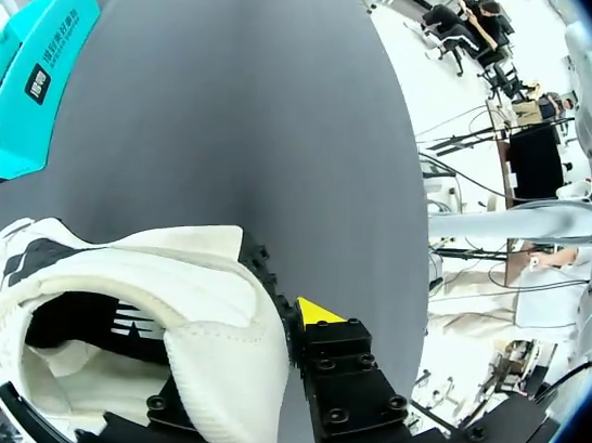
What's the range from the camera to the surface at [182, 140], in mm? It's about 270 mm away.
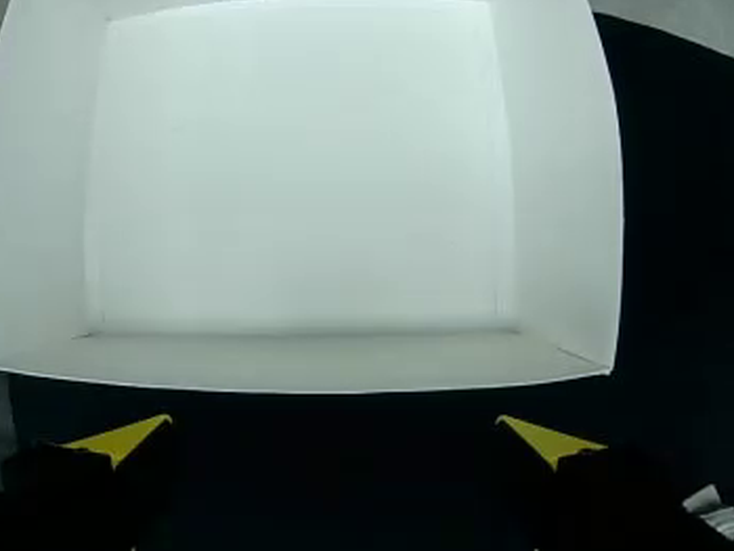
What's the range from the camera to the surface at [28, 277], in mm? It's about 245 mm away.
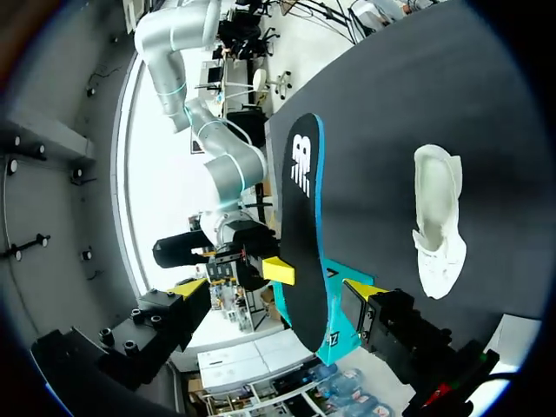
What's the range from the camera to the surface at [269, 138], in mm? It's about 961 mm away.
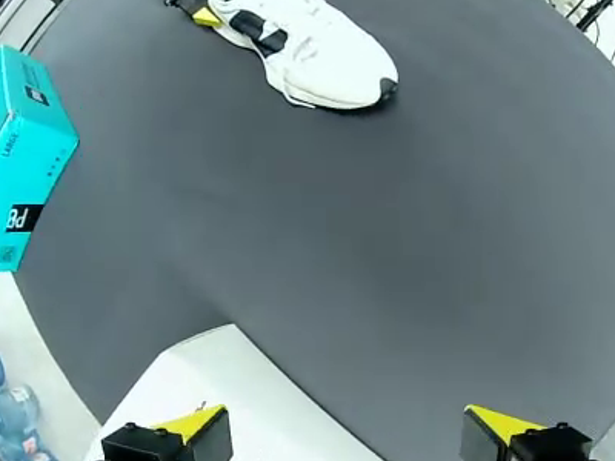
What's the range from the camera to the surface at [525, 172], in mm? It's about 308 mm away.
